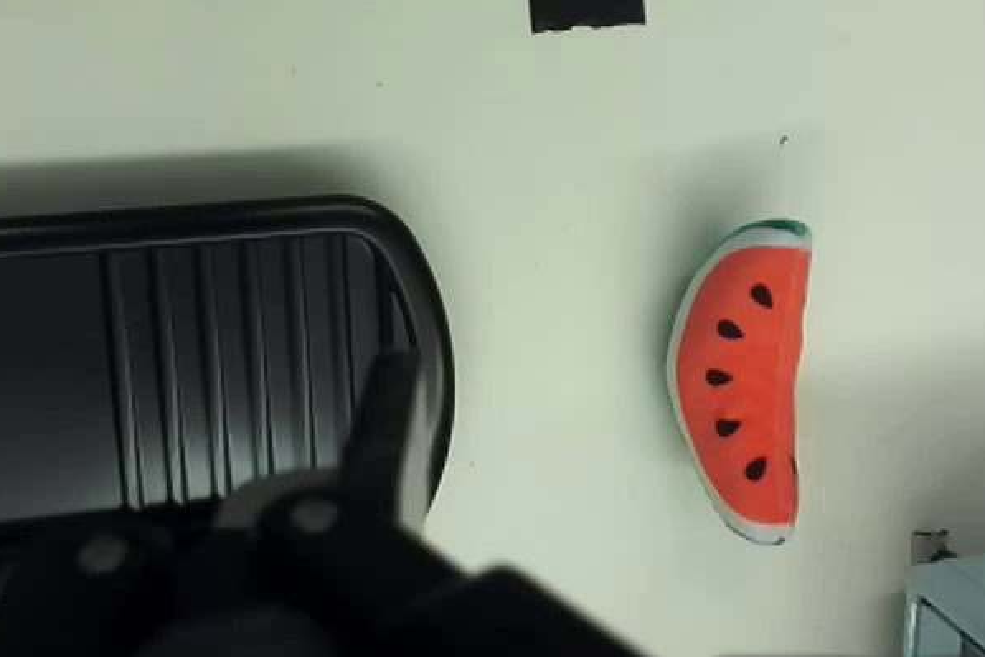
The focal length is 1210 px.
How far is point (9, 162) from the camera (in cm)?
46.0
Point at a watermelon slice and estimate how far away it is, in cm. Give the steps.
Position in the image: (744, 387)
Endpoints: (727, 524), (744, 226)
Size in pixels = √((744 − 727)² + (524 − 226)²) = 298 px
Real size ≈ 12.6 cm
Depth = focal length × real size / size in pixels = 1210 × 12.6 / 298 = 51.2 cm
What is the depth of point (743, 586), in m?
0.570
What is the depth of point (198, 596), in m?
0.111
